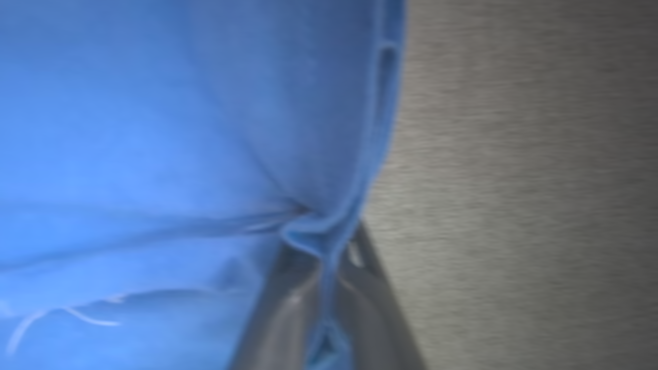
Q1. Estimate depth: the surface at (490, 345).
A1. 12.5 centimetres.

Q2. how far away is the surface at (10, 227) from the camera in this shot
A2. 9.7 centimetres.

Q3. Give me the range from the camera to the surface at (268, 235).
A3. 9.8 centimetres.

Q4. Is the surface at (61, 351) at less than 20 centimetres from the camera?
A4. Yes.

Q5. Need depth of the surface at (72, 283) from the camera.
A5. 9.8 centimetres.

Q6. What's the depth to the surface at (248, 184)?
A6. 9.8 centimetres.

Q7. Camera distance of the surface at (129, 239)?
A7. 9.9 centimetres.

